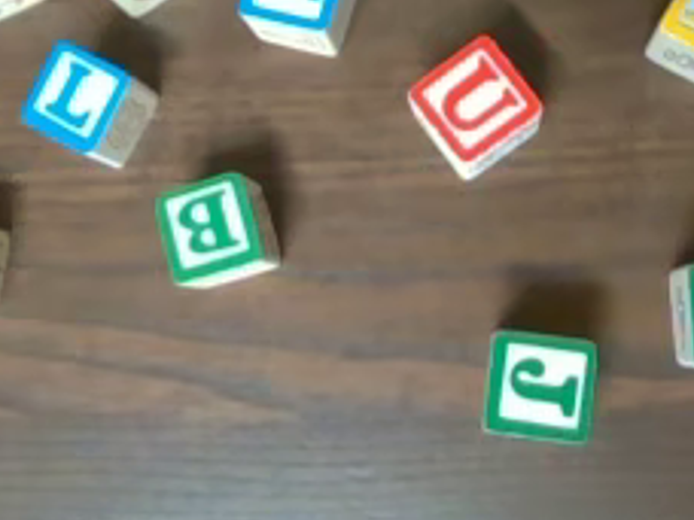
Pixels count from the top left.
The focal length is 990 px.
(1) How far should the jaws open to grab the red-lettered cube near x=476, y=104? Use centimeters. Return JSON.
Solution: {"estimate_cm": 3.1}
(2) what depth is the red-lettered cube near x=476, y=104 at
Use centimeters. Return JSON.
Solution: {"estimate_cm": 29.8}
